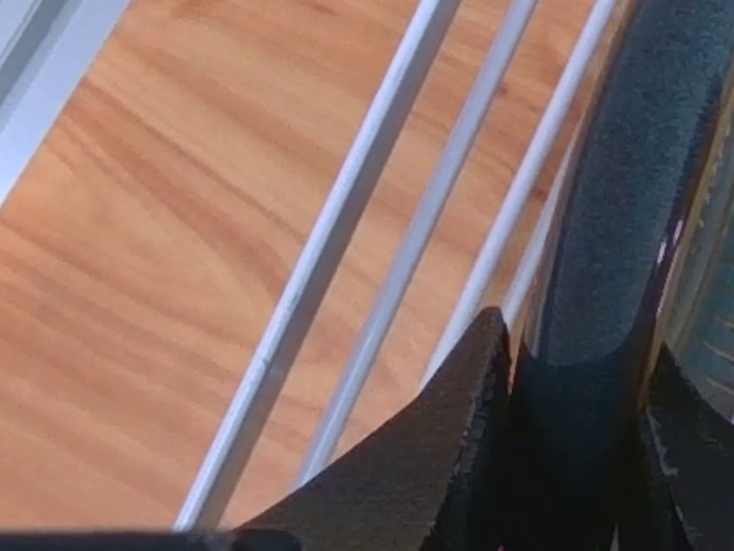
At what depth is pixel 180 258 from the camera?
25.4 centimetres

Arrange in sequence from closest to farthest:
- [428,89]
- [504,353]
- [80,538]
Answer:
[80,538] < [504,353] < [428,89]

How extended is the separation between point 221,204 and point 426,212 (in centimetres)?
4.6

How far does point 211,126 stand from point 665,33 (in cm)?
16.5

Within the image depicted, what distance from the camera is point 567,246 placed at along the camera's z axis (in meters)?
0.10

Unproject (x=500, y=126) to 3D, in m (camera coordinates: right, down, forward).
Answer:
(0.030, -0.033, 0.244)

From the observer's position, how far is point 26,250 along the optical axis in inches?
10.28

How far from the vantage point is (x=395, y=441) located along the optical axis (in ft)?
0.33

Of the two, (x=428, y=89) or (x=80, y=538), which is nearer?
(x=80, y=538)

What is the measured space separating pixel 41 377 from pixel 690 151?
0.618 ft

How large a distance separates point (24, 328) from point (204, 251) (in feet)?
0.14

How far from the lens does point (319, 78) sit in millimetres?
252

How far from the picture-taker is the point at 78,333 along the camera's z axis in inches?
10.10

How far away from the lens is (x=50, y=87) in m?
0.29

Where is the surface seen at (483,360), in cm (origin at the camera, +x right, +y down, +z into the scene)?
(1.3, 0.9, 12.3)

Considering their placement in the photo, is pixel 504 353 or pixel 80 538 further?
pixel 504 353

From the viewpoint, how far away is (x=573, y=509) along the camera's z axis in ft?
0.36

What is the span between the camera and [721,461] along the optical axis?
9.1 cm

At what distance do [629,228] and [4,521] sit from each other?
0.19 metres

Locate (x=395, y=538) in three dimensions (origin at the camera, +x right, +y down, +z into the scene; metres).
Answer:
(0.002, 0.018, 0.079)

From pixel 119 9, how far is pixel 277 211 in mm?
76

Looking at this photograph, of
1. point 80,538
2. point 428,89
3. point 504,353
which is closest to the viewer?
point 80,538
